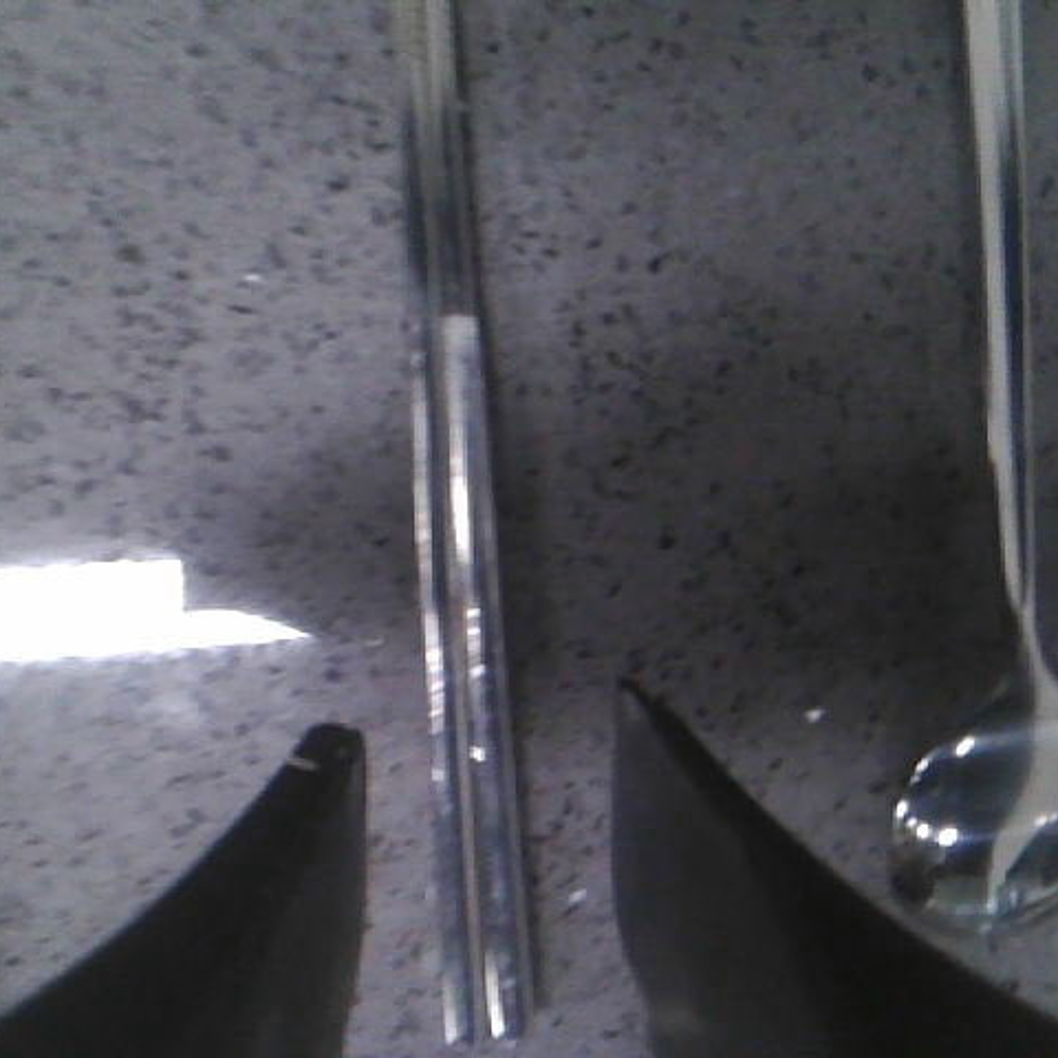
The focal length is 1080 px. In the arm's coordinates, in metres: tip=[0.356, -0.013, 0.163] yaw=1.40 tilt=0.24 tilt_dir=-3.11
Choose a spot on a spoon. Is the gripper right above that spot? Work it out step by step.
Spoon: pixel (1012, 814)
Where the gripper would land: (513, 667)
Gap right in the image ~ 0.077 m
Gap up in the image ~ -0.025 m
Image right, in the arm's axes = (cos(yaw), sin(yaw)) = (cos(1.40), sin(1.40)) = (0.170, 0.985)
Image up, in the arm's axes = (-sin(yaw), cos(yaw)) = (-0.985, 0.170)
Move = gap right * image right + gap up * image up = 0.077 * (0.170, 0.985) + (-0.025) * (-0.985, 0.170) = (0.038, 0.072) m
New position = tip + move = (0.356, -0.013) + (0.038, 0.072) = (0.394, 0.059) m
Length of the move = sqrt(0.038**2 + 0.072**2) = 0.081 m
Lined up (within 0.02 m)? 0.081 >= 0.02, so no
